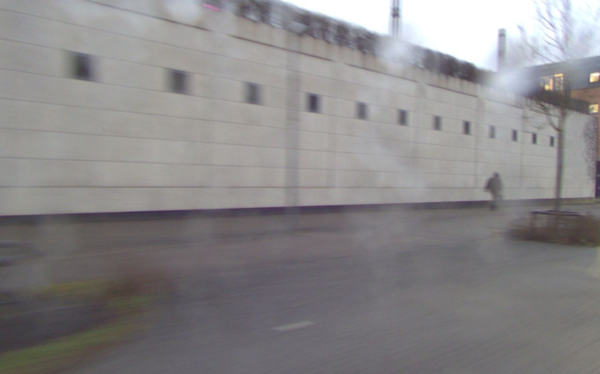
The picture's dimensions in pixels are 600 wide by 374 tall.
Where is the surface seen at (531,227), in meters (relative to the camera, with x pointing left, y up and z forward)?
(-5.58, -0.93, 11.35)

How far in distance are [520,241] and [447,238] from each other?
165cm

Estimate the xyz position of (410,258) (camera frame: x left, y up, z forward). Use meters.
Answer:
(-1.85, -1.16, 7.90)

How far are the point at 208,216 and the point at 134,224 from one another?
265cm

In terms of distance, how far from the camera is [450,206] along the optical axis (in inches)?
798

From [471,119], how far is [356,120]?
777cm

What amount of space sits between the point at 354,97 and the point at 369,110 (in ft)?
3.03

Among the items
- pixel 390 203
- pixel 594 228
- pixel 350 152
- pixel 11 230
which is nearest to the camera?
pixel 11 230

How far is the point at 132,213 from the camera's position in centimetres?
1166

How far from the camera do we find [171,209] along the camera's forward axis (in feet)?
40.6

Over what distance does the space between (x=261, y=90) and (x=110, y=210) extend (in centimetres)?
553

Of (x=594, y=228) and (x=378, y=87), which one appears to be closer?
(x=594, y=228)

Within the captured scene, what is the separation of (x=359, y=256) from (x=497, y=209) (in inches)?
555

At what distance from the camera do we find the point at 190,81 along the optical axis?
1258 cm

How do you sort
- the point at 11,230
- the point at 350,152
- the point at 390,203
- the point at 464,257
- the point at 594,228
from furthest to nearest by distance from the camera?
the point at 390,203 > the point at 350,152 > the point at 594,228 > the point at 11,230 > the point at 464,257

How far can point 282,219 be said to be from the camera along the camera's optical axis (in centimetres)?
1278

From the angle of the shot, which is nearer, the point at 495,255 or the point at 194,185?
the point at 495,255

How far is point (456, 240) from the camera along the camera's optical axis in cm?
1023

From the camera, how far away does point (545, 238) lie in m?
11.1

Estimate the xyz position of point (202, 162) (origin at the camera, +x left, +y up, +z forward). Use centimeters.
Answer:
(268, 66, 1294)

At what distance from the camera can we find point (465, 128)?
21484 mm

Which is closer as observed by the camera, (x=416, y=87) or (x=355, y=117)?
(x=355, y=117)

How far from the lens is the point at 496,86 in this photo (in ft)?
75.7
